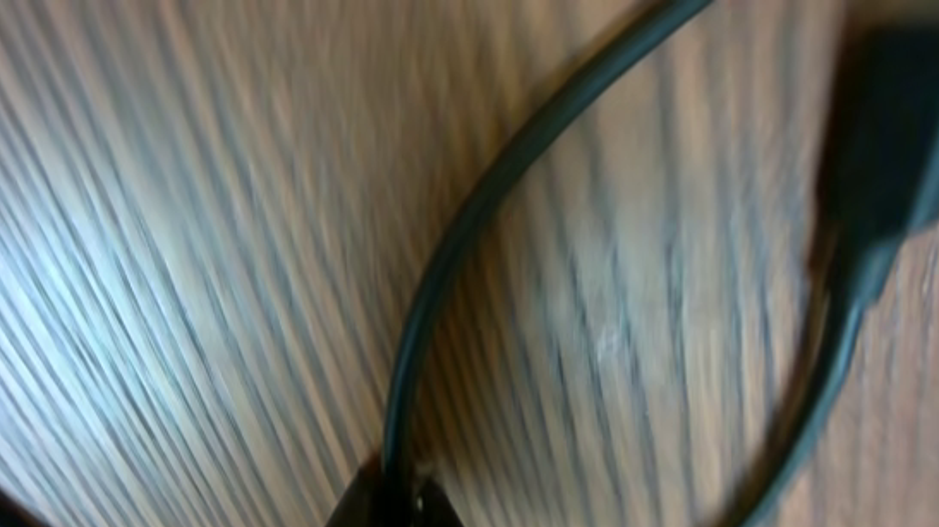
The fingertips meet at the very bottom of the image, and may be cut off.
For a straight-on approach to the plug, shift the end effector 6.3 cm to the right and 5.5 cm up.
